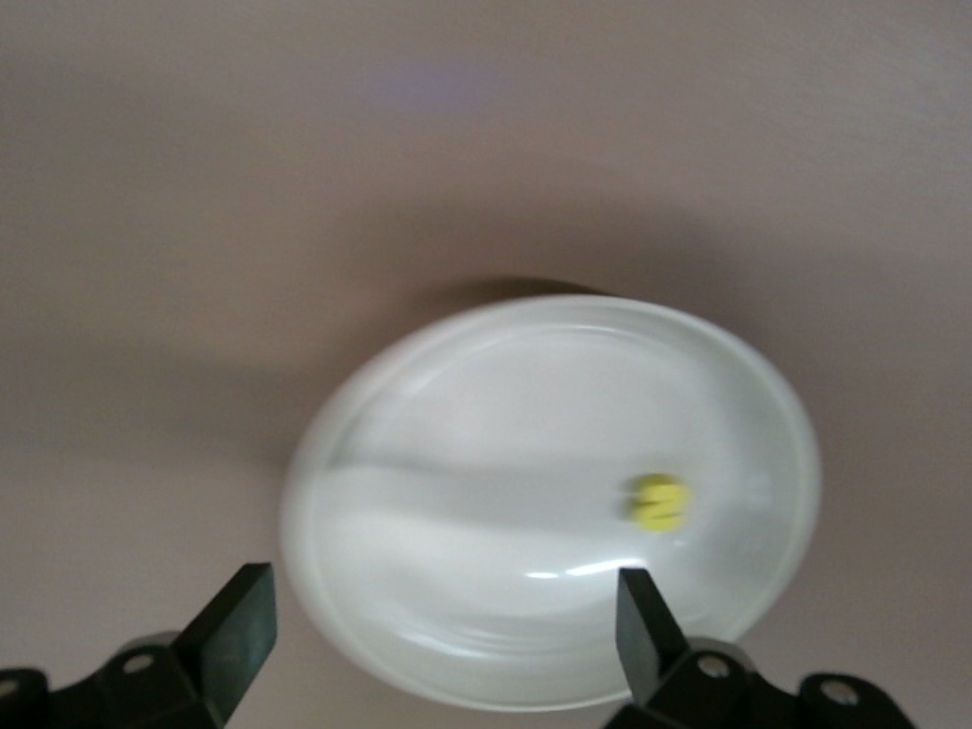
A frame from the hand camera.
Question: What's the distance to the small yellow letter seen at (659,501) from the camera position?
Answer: approx. 23.9 centimetres

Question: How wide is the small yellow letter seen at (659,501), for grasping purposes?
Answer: approx. 2.2 centimetres

